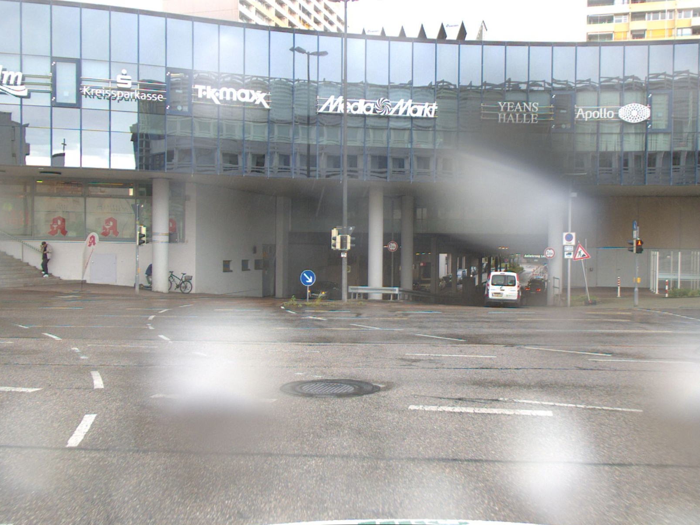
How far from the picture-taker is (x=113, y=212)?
1461 inches

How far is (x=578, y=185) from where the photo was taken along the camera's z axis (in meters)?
37.3

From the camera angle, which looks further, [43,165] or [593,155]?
[593,155]

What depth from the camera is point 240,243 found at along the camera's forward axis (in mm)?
43592

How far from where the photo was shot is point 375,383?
29.3 ft

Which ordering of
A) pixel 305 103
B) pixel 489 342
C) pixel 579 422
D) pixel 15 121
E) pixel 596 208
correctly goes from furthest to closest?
pixel 596 208 → pixel 305 103 → pixel 15 121 → pixel 489 342 → pixel 579 422

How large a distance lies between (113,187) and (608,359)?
31.2 m

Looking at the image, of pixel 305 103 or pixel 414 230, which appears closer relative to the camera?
pixel 305 103

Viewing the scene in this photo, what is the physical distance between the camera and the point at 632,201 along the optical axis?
139 ft

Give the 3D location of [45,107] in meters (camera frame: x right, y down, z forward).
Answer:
(-13.37, -6.50, 31.52)

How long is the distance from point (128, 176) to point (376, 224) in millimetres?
12959

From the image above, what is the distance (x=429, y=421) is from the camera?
688 centimetres

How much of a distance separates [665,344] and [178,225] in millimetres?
29758

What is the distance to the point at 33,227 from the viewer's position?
118ft

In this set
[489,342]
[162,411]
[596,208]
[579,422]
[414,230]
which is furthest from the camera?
[414,230]

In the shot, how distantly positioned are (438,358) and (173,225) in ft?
96.6

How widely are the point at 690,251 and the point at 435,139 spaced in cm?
1795

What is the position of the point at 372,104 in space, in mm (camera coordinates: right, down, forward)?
(1149, -7470, 35031)

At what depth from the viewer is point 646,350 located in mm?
11659

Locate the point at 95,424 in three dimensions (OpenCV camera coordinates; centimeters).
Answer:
(-240, 145, 677)

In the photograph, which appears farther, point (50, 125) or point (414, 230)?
point (414, 230)

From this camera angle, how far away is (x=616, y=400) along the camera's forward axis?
25.1ft

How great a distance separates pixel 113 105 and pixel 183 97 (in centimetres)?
311
